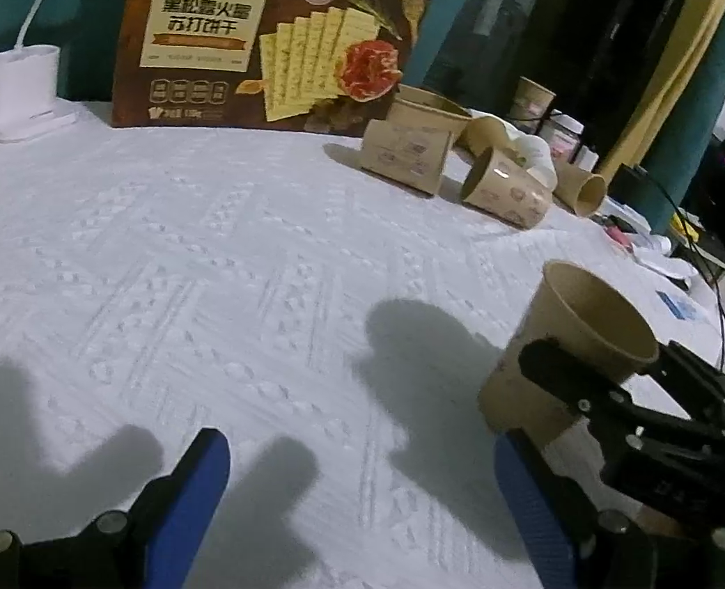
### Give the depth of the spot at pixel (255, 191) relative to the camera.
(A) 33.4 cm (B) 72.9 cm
(A)

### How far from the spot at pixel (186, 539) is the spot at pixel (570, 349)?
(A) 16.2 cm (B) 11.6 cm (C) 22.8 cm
(A)

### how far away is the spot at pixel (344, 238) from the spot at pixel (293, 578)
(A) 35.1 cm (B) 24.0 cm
(B)

